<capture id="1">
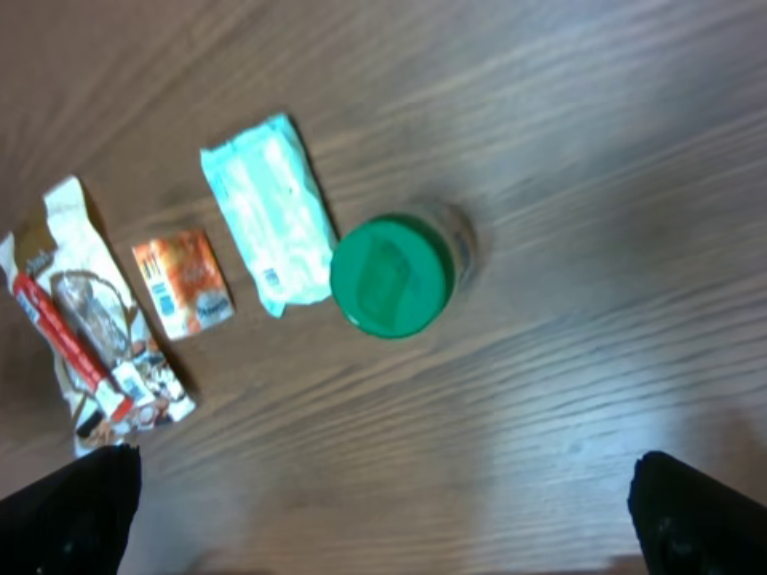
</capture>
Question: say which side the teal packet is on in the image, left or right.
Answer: left

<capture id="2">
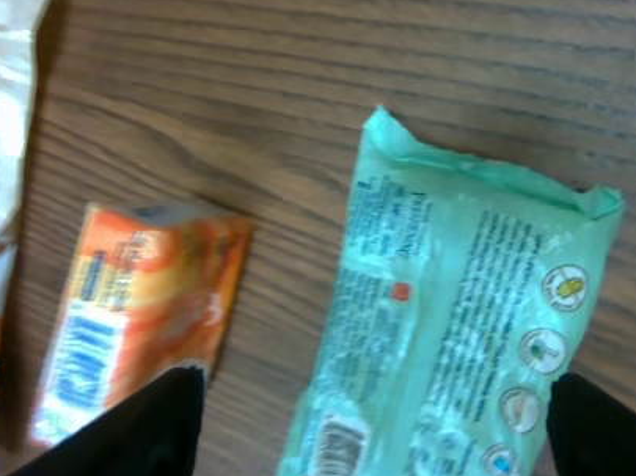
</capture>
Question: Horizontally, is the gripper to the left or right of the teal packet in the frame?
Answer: left

